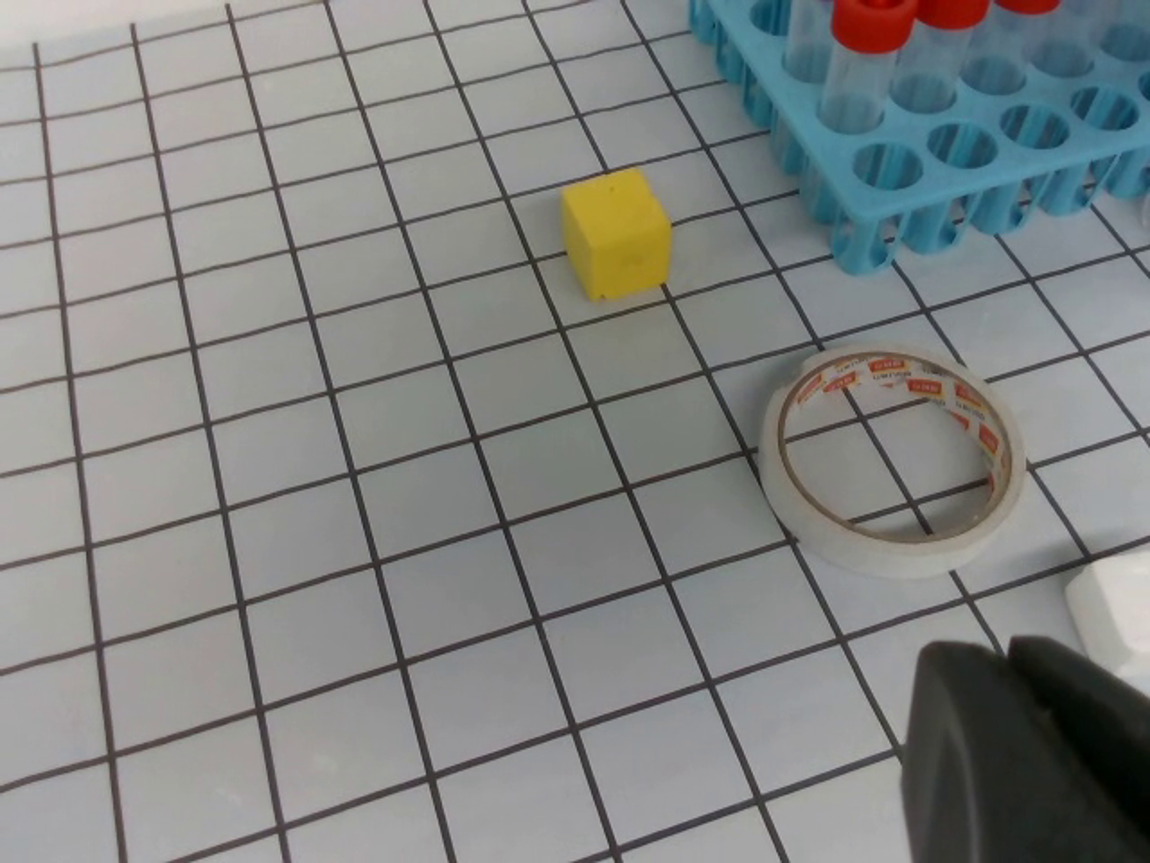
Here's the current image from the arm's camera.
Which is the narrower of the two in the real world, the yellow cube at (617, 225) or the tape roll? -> the yellow cube
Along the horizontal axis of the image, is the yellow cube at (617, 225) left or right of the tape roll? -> left
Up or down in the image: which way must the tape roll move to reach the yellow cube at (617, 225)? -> up
